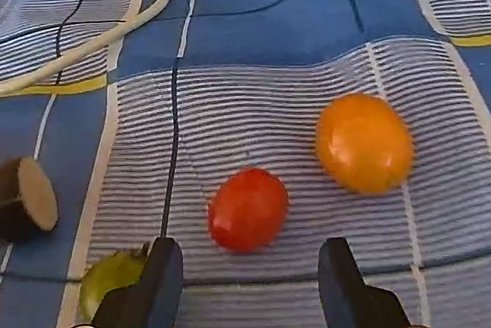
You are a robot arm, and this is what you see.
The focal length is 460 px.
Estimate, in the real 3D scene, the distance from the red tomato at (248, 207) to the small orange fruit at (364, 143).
Roughly 45 mm
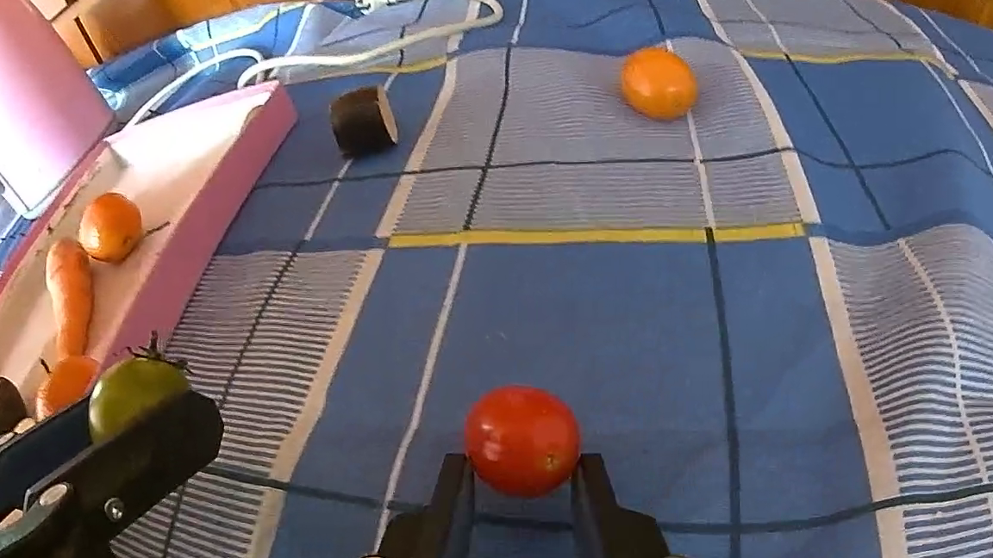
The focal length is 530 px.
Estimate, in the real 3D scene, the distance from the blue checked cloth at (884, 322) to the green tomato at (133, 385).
Roughly 218 mm
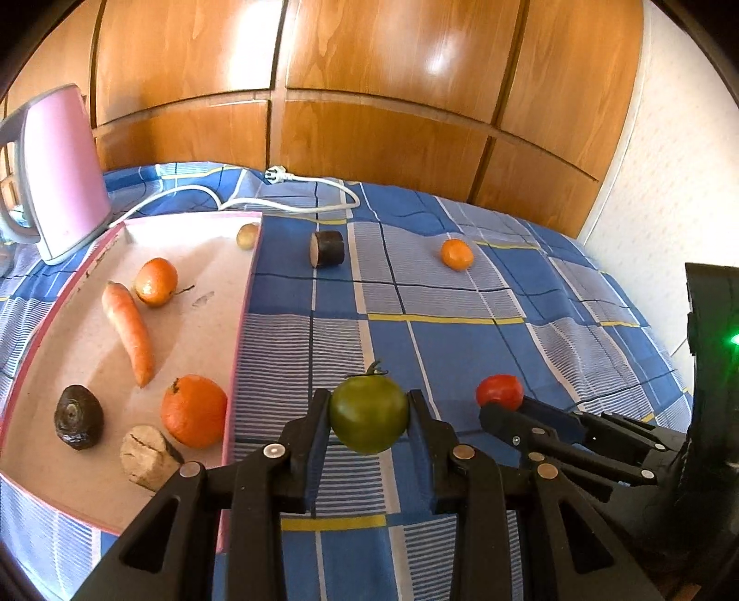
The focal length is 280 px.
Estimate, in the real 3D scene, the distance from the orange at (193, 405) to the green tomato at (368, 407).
Roughly 85 mm
